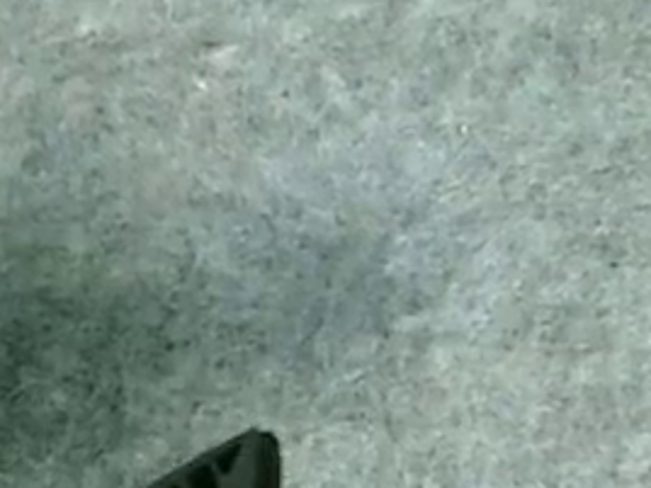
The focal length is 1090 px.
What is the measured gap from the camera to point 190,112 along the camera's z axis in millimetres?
197

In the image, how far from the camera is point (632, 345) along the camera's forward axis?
7.48 inches

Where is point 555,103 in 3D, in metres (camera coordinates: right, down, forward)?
(0.042, -0.026, 0.197)

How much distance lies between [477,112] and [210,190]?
0.164 ft

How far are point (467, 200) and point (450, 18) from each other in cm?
3.4

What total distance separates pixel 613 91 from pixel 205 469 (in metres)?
0.12

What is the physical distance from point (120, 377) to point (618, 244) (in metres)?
0.09

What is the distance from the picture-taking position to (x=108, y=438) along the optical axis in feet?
0.62

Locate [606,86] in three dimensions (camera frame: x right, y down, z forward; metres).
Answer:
(0.051, -0.029, 0.197)

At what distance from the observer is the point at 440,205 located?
7.63 inches

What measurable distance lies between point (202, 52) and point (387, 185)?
41 millimetres

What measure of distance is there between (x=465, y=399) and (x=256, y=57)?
72 mm

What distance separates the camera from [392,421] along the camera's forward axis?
188 mm

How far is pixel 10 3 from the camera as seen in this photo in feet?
0.66

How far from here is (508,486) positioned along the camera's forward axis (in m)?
0.19

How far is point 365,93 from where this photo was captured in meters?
0.20

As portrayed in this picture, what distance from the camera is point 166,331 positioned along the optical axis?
0.19 meters

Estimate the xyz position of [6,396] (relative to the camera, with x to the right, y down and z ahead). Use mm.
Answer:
(-55, 26, 190)
